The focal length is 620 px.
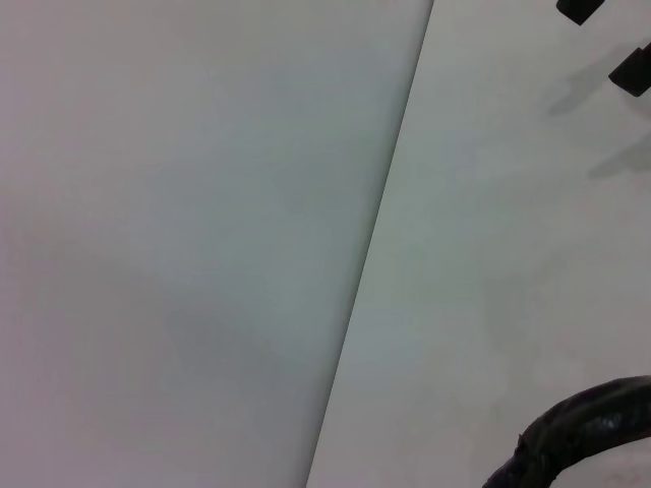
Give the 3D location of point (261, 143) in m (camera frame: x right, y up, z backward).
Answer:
(-0.038, 0.069, -0.414)

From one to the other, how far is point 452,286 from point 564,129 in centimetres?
13.5

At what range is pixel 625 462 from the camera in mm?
316

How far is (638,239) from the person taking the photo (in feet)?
1.211

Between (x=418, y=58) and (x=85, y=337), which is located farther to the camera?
(x=418, y=58)

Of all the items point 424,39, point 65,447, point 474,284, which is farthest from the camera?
point 424,39

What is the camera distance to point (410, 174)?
504 mm

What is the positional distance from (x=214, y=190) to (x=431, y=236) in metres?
0.171

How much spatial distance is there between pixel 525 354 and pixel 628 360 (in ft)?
0.186

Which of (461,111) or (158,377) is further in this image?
(461,111)

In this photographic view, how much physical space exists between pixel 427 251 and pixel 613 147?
5.50 inches

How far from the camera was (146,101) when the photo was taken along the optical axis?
1.129 feet

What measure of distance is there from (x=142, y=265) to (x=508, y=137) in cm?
28.1

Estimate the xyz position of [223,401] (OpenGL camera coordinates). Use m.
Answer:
(-0.059, -0.096, -0.386)

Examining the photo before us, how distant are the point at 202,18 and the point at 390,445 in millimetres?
292

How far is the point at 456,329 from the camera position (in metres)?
0.413

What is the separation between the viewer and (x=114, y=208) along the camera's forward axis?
32.8 centimetres

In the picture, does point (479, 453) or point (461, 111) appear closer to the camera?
point (479, 453)

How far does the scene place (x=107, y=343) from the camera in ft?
1.065

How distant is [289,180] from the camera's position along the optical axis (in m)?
0.434

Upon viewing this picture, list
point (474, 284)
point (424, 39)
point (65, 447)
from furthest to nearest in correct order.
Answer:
1. point (424, 39)
2. point (474, 284)
3. point (65, 447)

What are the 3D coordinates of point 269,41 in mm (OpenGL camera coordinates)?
(-33, 139, -419)

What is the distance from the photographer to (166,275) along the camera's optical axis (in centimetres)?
35.3
